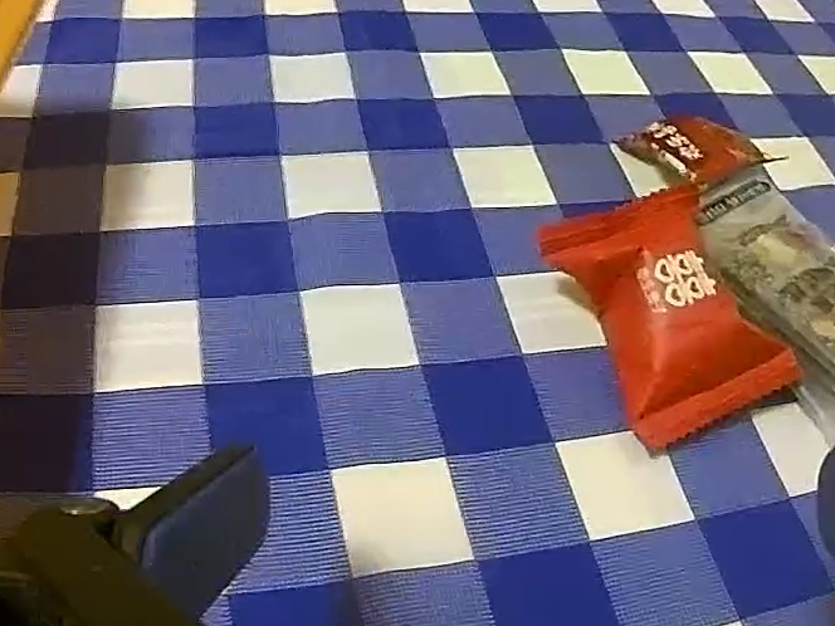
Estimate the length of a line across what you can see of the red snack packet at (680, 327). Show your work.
True span ≈ 6.2 cm
Endpoints: (617, 208), (726, 415)
Span in pixels = √((726 - 617)² + (415 - 208)²) = 234 px
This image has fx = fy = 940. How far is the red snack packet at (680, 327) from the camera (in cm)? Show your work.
Distance from the camera = focal length · true span / span in pixels = 940 · 6.2 / 234 = 24.9 cm
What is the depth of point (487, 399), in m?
0.232
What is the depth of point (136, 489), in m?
0.192
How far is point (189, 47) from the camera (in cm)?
31.4
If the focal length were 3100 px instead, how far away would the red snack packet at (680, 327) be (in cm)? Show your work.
Distance from the camera = focal length · true span / span in pixels = 3100 · 6.2 / 234 = 82.1 cm
